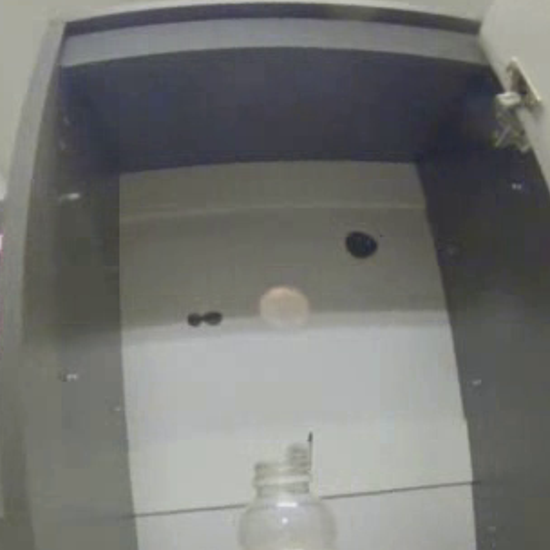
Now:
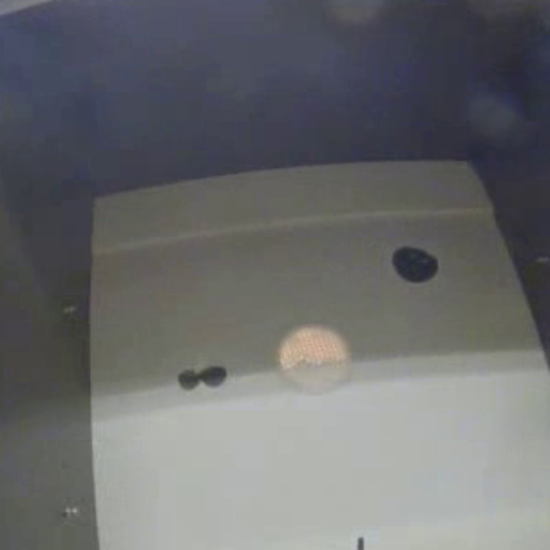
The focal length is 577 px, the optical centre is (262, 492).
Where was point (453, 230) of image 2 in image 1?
[393, 219]
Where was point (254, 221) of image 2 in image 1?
[246, 202]
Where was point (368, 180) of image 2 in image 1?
[335, 173]
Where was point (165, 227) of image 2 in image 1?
[178, 202]
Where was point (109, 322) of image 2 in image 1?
[136, 275]
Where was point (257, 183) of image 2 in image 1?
[250, 171]
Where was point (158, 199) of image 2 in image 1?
[172, 179]
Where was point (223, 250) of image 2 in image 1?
[222, 224]
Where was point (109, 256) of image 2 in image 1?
[135, 222]
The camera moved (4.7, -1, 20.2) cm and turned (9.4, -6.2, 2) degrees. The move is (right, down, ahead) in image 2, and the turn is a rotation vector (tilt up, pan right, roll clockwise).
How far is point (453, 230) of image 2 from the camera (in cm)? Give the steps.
In image 1: (393, 219)
Lens distortion: too large to triangulate
Depth by eye: about 48.1 cm
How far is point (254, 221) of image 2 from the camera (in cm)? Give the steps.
In image 1: (246, 202)
Lens distortion: too large to triangulate
Depth by eye: about 48.3 cm
